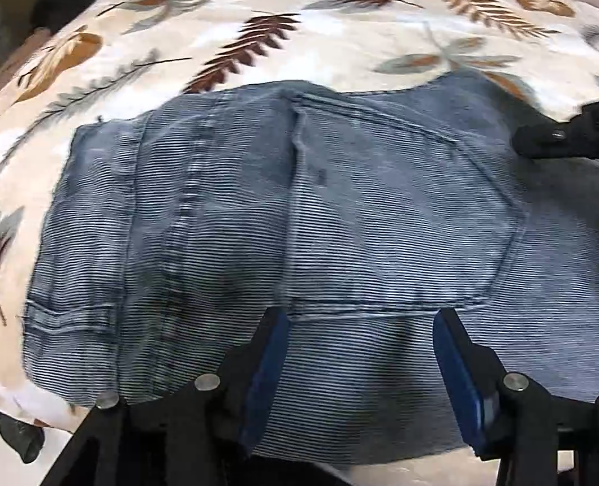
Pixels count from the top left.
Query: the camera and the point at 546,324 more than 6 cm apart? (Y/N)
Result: Y.
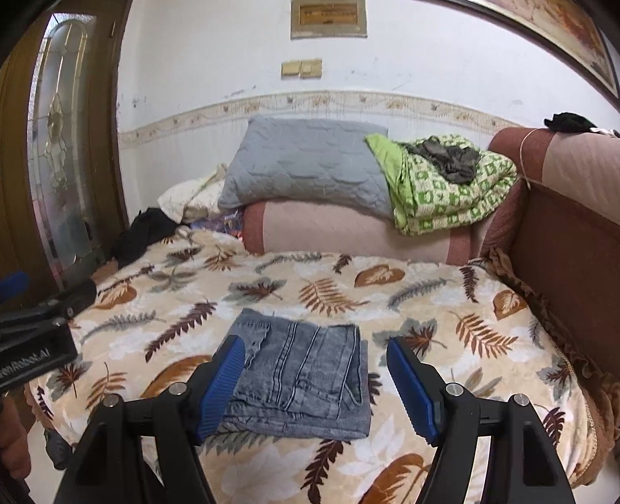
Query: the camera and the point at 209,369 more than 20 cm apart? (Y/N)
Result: N.
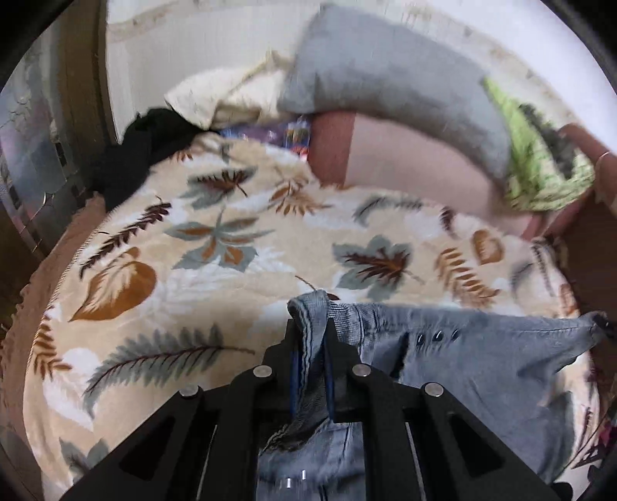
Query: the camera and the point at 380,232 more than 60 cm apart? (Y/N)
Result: N.
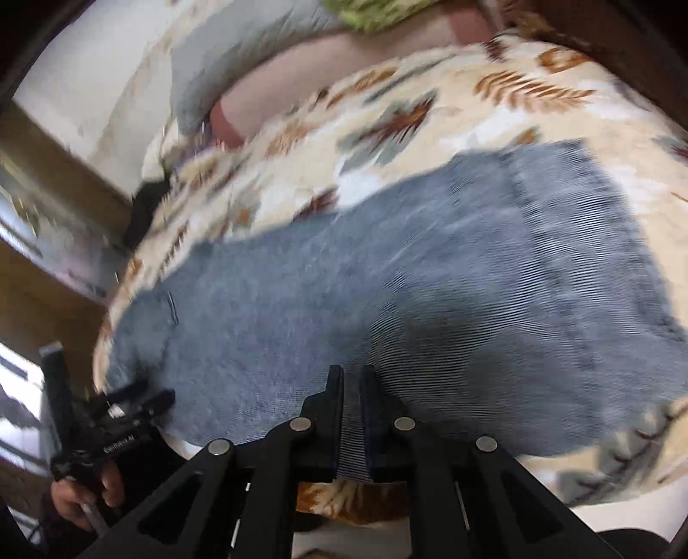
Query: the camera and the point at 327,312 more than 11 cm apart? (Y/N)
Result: Y.
